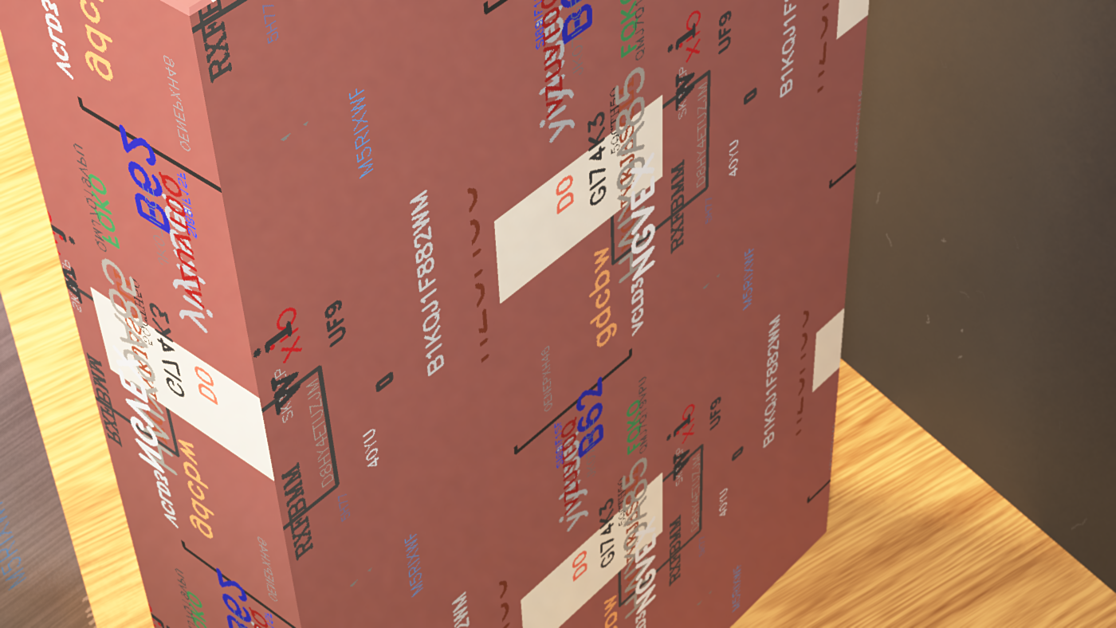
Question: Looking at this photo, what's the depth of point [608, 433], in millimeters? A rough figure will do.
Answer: 488 millimeters

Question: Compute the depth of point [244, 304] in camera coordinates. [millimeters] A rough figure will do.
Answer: 364 millimeters

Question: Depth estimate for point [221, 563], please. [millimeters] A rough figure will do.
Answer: 433 millimeters

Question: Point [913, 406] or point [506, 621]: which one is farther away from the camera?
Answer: Point [913, 406]

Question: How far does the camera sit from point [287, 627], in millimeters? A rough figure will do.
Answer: 428 millimeters

